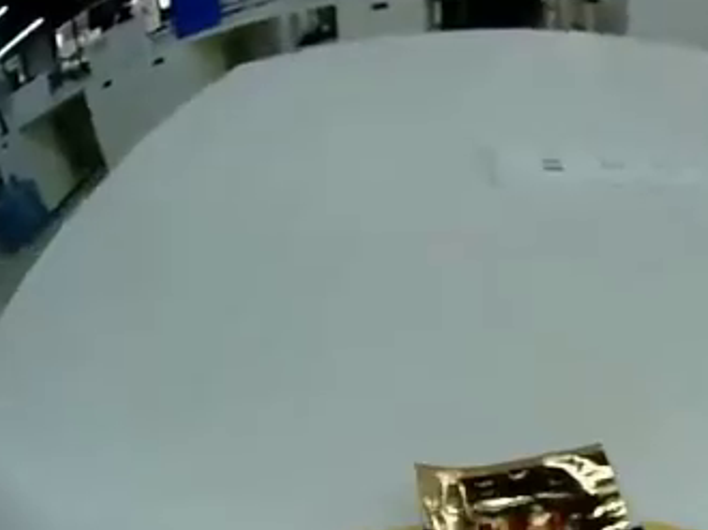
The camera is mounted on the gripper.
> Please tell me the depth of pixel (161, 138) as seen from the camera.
about 53.7 centimeters
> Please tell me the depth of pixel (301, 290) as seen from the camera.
about 22.7 centimeters
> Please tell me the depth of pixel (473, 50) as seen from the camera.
about 59.0 centimeters
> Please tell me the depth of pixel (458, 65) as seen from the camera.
about 52.0 centimeters
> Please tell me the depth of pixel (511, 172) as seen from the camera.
about 27.9 centimeters
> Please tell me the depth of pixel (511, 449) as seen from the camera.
about 13.6 centimeters
